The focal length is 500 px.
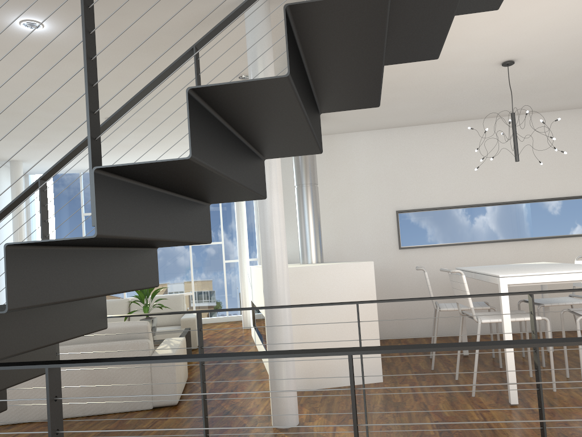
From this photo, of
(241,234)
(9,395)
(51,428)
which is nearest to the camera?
(51,428)

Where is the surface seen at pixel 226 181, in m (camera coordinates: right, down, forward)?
(-0.20, -0.16, 1.55)

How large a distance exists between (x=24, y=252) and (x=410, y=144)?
455 centimetres

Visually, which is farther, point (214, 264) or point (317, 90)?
point (214, 264)

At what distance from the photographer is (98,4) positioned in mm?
2830

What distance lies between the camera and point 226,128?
1.52 m

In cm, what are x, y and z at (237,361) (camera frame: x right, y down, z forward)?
(-49, 118, 460)

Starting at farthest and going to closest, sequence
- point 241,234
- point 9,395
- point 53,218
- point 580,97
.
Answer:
1. point 53,218
2. point 241,234
3. point 580,97
4. point 9,395

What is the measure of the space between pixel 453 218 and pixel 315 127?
3.87 meters

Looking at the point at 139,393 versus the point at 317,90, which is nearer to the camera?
the point at 317,90

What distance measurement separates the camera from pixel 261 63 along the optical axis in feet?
9.22

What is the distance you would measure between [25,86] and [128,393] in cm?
254

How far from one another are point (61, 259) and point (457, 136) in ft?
15.1

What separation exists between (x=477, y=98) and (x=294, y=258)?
94.0 inches

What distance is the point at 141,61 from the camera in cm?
365

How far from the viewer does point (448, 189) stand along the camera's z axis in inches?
206

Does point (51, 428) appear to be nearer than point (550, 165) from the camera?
Yes

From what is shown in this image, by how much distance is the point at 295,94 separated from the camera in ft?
4.24

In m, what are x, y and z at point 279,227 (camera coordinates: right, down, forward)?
(-0.06, -0.02, 2.78)

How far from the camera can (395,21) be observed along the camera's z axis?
1.65 metres

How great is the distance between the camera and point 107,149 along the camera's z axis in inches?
246

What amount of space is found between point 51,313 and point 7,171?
5.97 metres

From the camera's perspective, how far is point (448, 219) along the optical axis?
5.31 meters
